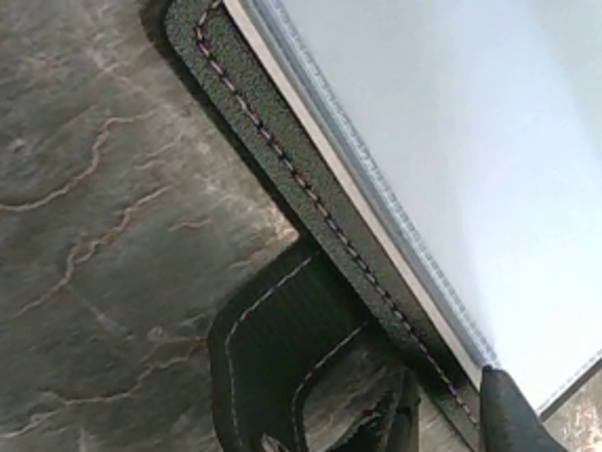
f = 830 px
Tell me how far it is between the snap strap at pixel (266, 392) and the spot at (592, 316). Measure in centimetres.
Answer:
approximately 6.4 cm
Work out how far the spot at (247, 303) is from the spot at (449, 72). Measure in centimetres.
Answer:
approximately 4.8 cm
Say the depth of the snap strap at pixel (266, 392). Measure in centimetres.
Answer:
approximately 13.6 cm
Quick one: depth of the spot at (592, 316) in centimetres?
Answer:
approximately 15.1 cm
